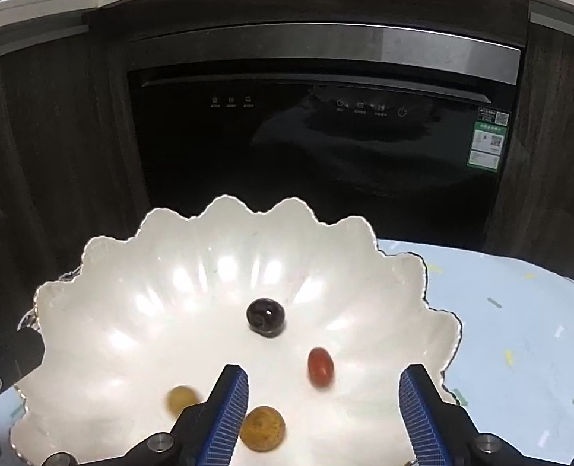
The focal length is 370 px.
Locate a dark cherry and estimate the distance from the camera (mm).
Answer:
(264, 317), 260 mm

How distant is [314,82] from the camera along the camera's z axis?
18.03 inches

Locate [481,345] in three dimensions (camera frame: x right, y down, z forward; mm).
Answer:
(153, 87, 249)

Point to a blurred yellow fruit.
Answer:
(181, 398)

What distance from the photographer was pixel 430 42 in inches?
14.88

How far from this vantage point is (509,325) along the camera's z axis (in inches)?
10.28

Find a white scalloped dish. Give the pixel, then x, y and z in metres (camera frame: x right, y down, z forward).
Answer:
[127, 339], at (-0.128, 0.080, 0.261)

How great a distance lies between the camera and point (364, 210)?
1.765 feet

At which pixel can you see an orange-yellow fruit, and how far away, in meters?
[262, 429], 0.183 meters

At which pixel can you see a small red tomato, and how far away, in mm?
(321, 367), 230 mm

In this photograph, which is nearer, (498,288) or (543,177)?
(498,288)

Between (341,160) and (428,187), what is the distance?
0.129 metres

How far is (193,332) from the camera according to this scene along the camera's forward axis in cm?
27.3

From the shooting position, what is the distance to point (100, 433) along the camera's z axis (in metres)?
0.185

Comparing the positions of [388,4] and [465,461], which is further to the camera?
[388,4]

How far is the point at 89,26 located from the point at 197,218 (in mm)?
448

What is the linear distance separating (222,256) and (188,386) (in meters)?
0.120

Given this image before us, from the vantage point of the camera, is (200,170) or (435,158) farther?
(200,170)

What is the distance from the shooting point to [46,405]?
170 mm

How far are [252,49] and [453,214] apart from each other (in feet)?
1.207

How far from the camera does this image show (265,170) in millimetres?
557

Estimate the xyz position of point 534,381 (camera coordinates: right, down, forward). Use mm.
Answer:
(186, 108, 211)
